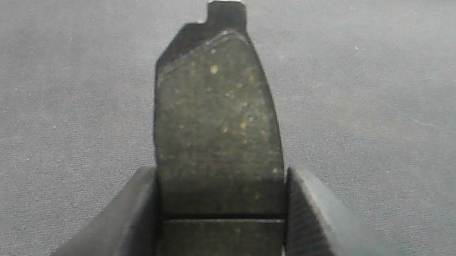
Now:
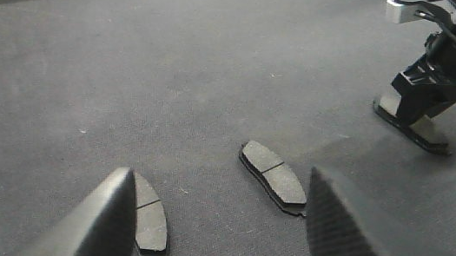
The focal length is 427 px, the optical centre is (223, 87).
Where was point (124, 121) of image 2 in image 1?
hidden
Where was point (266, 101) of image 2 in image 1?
[345, 72]
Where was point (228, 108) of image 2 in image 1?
[307, 69]
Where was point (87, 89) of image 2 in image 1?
[174, 24]
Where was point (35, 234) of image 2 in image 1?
[114, 142]
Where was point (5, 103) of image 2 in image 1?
[99, 21]
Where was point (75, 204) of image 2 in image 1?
[151, 124]
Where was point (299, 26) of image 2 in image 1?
[392, 4]
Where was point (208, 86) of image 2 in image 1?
[289, 44]
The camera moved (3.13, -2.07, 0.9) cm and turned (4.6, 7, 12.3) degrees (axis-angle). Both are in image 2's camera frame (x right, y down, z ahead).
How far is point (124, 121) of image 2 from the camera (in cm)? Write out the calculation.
Same point in image 1: hidden, so can't triangulate
Depth ~ 54.2 cm
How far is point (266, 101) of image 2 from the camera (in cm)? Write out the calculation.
Same point in image 1: (345, 72)
Lens distortion: small
Corrected for the turn = (345, 72) rotated by (-4.6, -7, -12.3) degrees = (288, 87)
Parallax in x = 288 - 266 = 22 px
Pixels from centre = 288 - 223 = 65 px
Depth = (focal length * move right - pixels from centre * move ahead) / parallax = (427 * 3.13 - 65 * 0.9) / 22 = (1336.51 - 58.5) / 22 = 1278.01 / 22 = 58.1 cm
